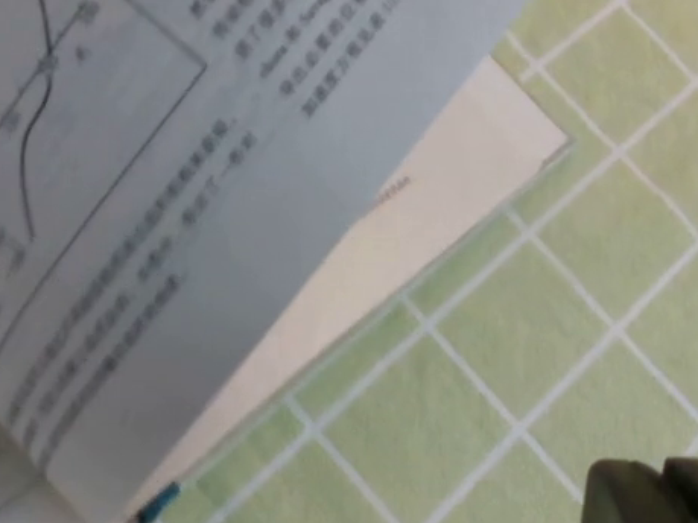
the spot at (279, 364) depth (from camera) - 25 centimeters
farthest of the spot at (26, 478) and the spot at (496, 423) - the spot at (496, 423)
range the spot at (496, 423) to the spot at (434, 353) - 3 centimeters
distance from camera to the spot at (434, 353) - 28 centimeters
depth at the spot at (476, 303) - 29 centimeters
camera depth of the spot at (689, 64) - 36 centimeters
Euclidean the spot at (634, 164)–the spot at (26, 478) - 23 centimeters
